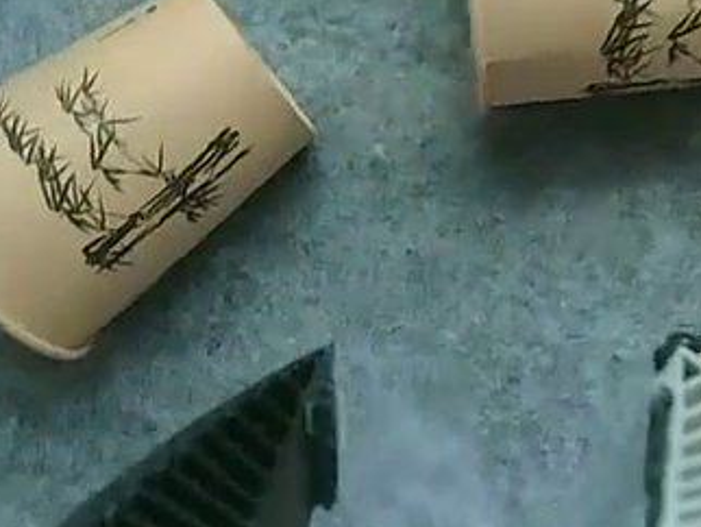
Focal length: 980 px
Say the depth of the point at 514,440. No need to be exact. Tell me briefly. 26 cm.
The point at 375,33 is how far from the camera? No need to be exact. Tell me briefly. I'd say 27 cm.
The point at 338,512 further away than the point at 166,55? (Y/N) Y.
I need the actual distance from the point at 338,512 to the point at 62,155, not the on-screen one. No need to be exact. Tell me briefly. Estimated: 12 cm.
